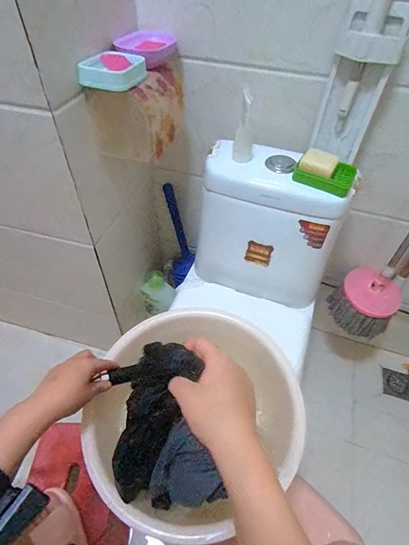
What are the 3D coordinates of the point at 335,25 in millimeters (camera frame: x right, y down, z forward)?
(259, -488, 618)

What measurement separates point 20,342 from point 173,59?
3.586 feet

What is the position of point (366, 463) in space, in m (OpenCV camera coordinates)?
(0.507, 0.597, 0.979)

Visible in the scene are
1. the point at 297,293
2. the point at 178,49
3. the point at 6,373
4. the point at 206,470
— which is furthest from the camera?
the point at 6,373

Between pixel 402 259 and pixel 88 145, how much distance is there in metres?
0.826

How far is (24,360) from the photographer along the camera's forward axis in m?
1.182

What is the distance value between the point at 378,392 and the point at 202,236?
2.872ft

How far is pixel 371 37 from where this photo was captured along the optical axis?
56.4 cm

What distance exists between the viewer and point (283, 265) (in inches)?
34.90

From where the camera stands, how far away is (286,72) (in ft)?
2.300

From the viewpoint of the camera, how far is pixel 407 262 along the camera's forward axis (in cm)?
90.5

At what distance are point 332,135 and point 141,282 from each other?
72.9cm

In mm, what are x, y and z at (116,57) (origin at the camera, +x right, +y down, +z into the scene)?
(-169, -412, 602)

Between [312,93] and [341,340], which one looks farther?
[341,340]

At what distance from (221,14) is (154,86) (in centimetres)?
24.0

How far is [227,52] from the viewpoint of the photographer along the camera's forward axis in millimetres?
715

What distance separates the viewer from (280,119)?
0.761 m

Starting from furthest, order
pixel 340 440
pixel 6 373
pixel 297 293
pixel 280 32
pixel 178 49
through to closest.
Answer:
pixel 6 373, pixel 340 440, pixel 297 293, pixel 178 49, pixel 280 32

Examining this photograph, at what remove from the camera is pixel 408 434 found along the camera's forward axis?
3.370 feet

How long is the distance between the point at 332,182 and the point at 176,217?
1.871ft

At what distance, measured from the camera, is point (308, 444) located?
103.3 cm

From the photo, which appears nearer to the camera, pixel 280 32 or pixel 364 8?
pixel 364 8

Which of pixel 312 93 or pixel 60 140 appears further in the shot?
pixel 312 93
